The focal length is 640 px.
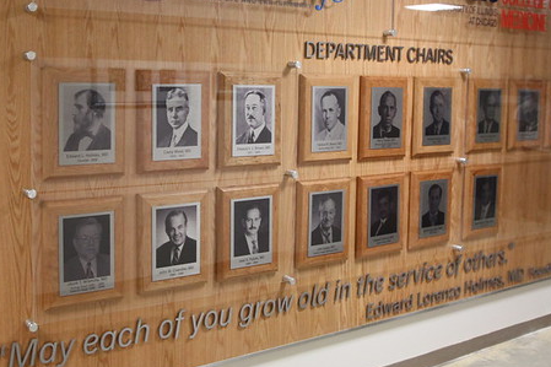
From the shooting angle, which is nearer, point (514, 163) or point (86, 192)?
point (86, 192)

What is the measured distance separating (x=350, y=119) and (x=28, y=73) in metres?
1.83

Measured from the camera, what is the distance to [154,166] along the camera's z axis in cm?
288

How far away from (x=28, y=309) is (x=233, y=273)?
103cm

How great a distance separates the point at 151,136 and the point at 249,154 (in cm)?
56

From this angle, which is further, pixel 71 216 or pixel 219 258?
pixel 219 258

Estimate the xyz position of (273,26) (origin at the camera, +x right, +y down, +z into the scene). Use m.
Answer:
(-0.01, -0.80, 3.23)

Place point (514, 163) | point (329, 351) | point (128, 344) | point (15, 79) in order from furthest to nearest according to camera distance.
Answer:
point (514, 163), point (329, 351), point (128, 344), point (15, 79)

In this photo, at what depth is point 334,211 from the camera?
3.63m

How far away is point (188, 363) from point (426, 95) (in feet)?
6.93

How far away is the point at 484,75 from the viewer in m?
4.33

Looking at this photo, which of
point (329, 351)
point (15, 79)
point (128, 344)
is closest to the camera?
point (15, 79)

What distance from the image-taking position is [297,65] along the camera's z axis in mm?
3328

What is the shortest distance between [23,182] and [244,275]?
4.07 ft

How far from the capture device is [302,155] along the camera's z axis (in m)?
3.44

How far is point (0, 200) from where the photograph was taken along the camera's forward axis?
249 cm

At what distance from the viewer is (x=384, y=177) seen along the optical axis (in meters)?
3.85

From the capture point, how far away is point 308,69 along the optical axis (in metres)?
3.41

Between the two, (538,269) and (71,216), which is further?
(538,269)

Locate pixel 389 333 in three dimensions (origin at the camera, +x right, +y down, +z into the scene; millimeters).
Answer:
(673, 890, 4051)

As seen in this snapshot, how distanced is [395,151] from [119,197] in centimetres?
178

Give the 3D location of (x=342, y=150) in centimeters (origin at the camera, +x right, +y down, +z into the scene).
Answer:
(37, -19, 363)

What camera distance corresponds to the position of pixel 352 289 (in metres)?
3.80
